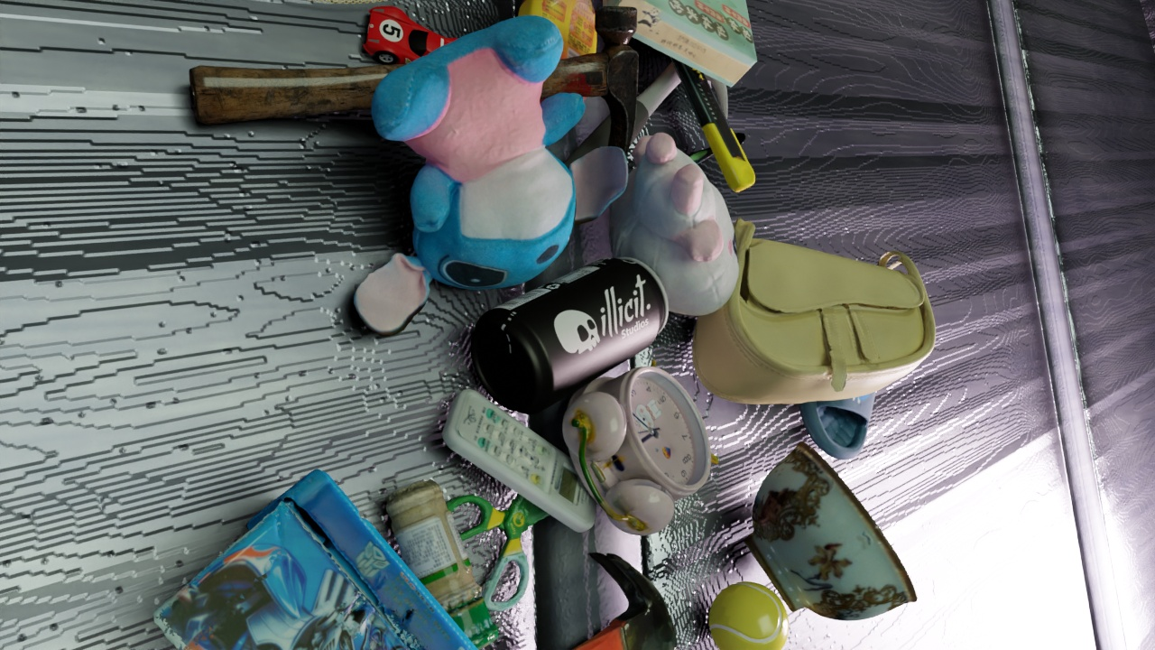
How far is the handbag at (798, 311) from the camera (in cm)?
76.8
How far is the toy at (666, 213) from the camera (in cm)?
66.4
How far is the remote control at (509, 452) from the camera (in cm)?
59.1
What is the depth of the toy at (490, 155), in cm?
55.6
